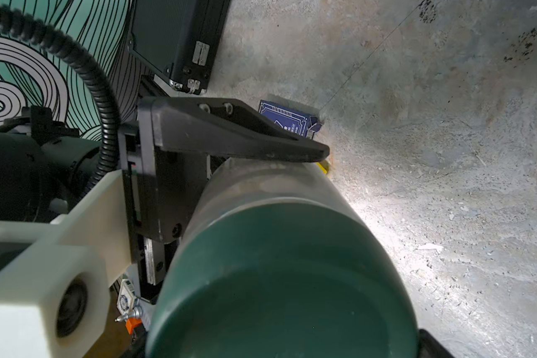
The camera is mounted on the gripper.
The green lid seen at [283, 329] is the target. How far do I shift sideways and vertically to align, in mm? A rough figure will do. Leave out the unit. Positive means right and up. +1, +24
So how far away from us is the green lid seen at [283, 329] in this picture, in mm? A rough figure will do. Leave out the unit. 74
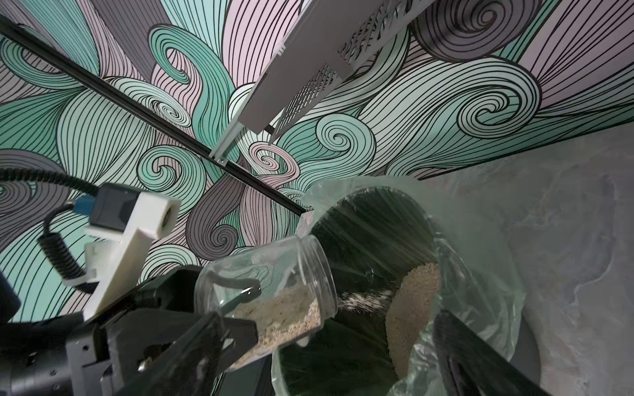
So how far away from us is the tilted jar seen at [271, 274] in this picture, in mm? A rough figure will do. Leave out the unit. 185
